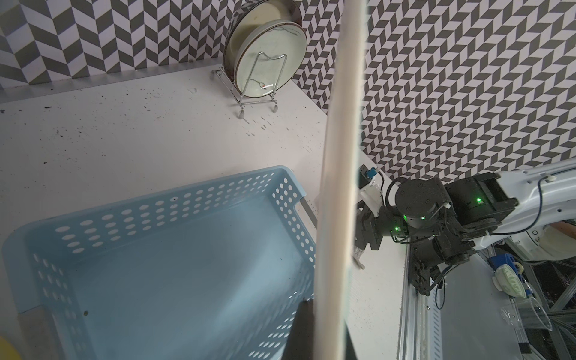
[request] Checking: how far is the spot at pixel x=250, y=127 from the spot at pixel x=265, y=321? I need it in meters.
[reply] 0.382
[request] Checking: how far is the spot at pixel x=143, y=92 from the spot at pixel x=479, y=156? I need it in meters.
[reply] 0.830
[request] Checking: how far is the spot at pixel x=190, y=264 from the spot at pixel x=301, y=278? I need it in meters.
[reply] 0.181
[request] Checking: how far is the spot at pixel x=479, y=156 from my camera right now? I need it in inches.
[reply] 22.4
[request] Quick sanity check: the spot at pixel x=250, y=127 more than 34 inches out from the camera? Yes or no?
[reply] No.
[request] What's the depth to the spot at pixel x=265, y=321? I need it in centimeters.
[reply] 29.8
